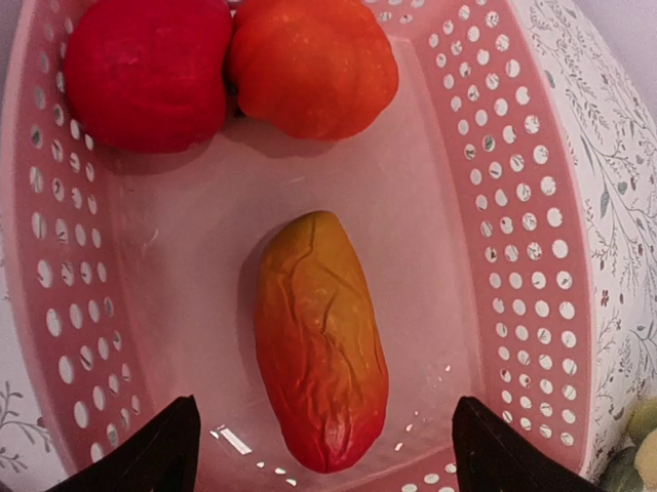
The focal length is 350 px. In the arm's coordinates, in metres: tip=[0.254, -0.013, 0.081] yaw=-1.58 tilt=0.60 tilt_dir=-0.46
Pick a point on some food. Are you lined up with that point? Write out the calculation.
Food: pixel (318, 345)
Going straight down, the gripper lands at: (303, 387)
Error right in the image ≈ 0.006 m
Error up in the image ≈ 0.017 m
Image right, in the arm's axes = (cos(yaw), sin(yaw)) = (cos(-1.58), sin(-1.58)) = (-0.009, -1.000)
Image up, in the arm's axes = (-sin(yaw), cos(yaw)) = (1.000, -0.009)
Move = error right × image right + error up × image up = 0.006 × (-0.009, -1.000) + 0.017 × (1.000, -0.009) = (0.017, -0.006) m
New position = tip + move = (0.254, -0.013) + (0.017, -0.006) = (0.271, -0.019) m
Length of the move = √(0.017² + (-0.006)²) = 0.018 m
Lined up (within 0.02 m)? 0.018 < 0.02, so yes
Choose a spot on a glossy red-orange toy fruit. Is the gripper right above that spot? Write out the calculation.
Glossy red-orange toy fruit: pixel (145, 58)
Going straight down, the gripper lands at: (303, 387)
Error right in the image ≈ -0.060 m
Error up in the image ≈ 0.113 m
Image right, in the arm's axes = (cos(yaw), sin(yaw)) = (cos(-1.58), sin(-1.58)) = (-0.009, -1.000)
Image up, in the arm's axes = (-sin(yaw), cos(yaw)) = (1.000, -0.009)
Move = error right × image right + error up × image up = -0.060 × (-0.009, -1.000) + 0.113 × (1.000, -0.009) = (0.114, 0.059) m
New position = tip + move = (0.254, -0.013) + (0.114, 0.059) = (0.368, 0.046) m
Length of the move = √(0.114² + 0.059²) = 0.128 m
Lined up (within 0.02 m)? 0.128 ≥ 0.02, so no
